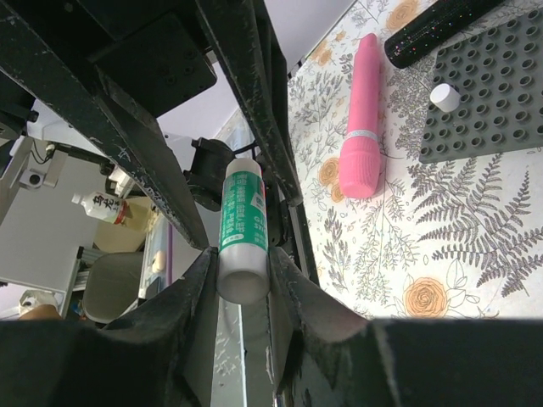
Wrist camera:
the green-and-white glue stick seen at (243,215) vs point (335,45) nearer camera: the green-and-white glue stick seen at (243,215)
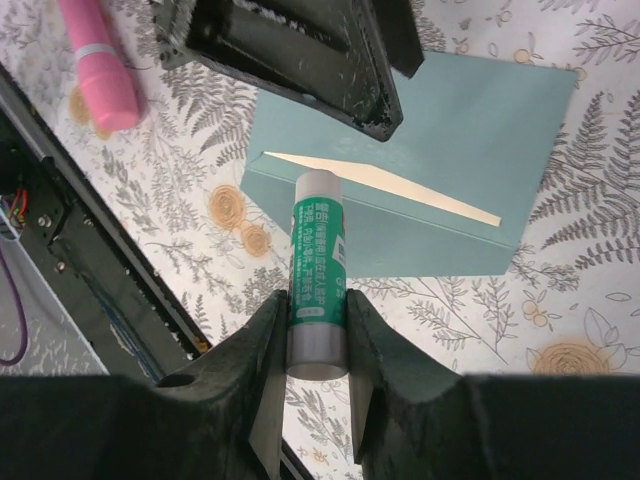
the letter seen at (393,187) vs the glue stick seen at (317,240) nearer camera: the glue stick
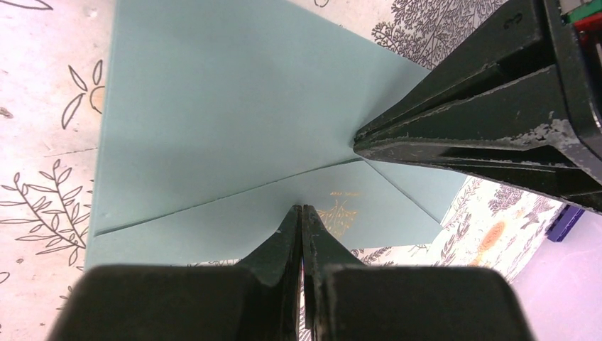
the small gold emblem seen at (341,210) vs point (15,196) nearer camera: point (15,196)
